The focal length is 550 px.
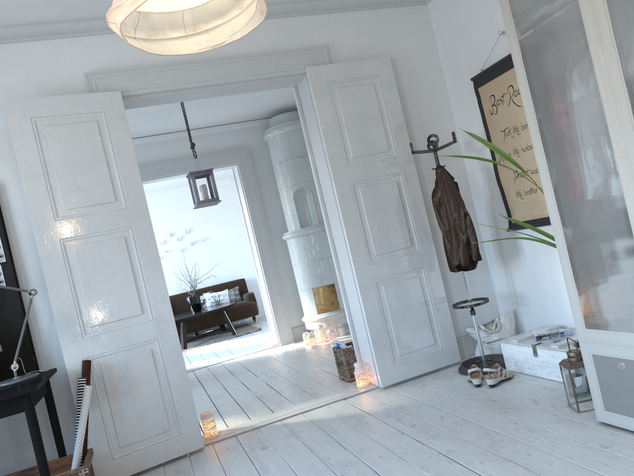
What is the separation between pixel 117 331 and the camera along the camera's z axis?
333 cm

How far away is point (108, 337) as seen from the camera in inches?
130

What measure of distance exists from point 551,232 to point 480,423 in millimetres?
1423

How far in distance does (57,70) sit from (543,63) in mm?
4074

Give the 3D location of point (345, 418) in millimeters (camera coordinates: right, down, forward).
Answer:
(179, 1077, 3481)

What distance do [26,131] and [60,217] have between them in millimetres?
536

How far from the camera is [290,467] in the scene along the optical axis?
2888mm

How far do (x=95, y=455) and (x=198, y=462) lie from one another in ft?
1.96

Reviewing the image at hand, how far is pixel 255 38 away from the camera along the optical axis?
3866 mm

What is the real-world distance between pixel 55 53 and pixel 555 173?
13.5 feet

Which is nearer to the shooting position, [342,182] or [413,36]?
[342,182]

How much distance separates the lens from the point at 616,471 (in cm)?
209

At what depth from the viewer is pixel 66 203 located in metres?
3.28

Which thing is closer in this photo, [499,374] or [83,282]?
[83,282]

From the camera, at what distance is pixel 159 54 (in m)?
1.22

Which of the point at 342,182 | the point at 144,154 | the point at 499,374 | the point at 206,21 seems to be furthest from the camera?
the point at 144,154

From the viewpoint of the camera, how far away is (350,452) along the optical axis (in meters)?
2.91

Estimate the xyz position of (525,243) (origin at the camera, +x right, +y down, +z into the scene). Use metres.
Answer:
(1.47, -0.03, 3.85)

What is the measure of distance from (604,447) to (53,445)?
2.98m

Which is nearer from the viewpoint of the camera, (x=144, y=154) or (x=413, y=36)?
(x=413, y=36)

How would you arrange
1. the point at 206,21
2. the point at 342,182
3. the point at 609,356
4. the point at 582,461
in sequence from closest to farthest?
the point at 206,21 → the point at 582,461 → the point at 609,356 → the point at 342,182

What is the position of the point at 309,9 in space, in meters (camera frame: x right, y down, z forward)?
(-0.06, -1.71, 3.95)

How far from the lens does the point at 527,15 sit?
5076mm
